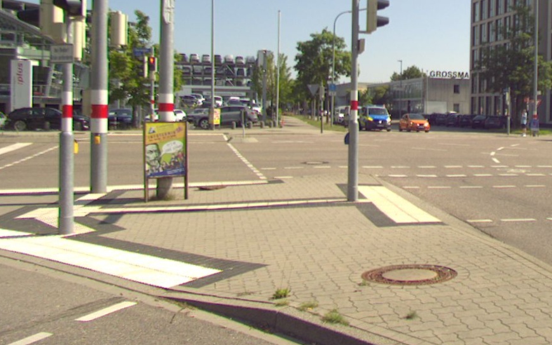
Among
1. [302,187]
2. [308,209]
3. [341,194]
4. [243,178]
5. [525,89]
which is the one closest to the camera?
[308,209]

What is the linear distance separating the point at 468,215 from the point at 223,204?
383cm

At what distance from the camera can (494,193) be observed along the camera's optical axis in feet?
37.6

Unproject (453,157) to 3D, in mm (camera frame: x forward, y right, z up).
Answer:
(20349, 5846, 444)

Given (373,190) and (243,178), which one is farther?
(243,178)

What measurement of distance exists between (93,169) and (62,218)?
733 centimetres

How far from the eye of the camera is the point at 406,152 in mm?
22638

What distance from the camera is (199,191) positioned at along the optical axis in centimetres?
1227

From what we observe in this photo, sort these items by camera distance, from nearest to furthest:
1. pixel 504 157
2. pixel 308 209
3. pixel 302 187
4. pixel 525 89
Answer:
pixel 308 209, pixel 302 187, pixel 504 157, pixel 525 89

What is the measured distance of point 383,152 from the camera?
22.5 meters

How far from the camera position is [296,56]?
53848 mm

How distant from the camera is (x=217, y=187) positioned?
12.8 metres

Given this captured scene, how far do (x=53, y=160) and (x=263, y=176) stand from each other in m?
7.65

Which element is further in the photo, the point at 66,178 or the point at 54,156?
the point at 54,156

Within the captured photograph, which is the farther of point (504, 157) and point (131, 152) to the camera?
point (131, 152)

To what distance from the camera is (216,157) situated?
65.8 ft

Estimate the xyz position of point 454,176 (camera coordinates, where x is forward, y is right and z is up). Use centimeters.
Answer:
(1465, 422, -13)

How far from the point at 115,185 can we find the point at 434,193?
21.4 ft

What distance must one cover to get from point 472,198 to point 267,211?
141 inches

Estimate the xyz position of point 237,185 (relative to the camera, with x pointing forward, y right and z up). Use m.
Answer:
(13.05, -0.71, -0.24)

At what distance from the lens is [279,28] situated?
4869cm

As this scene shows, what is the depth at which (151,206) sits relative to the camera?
10.7 m

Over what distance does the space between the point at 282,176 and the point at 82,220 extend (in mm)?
6004
